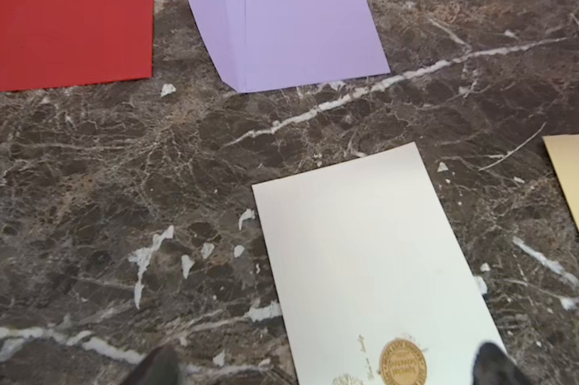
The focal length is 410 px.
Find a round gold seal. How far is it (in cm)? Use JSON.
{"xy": [401, 365], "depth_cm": 21.1}
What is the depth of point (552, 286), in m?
0.236
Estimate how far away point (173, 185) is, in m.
0.245
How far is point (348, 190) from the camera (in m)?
0.251
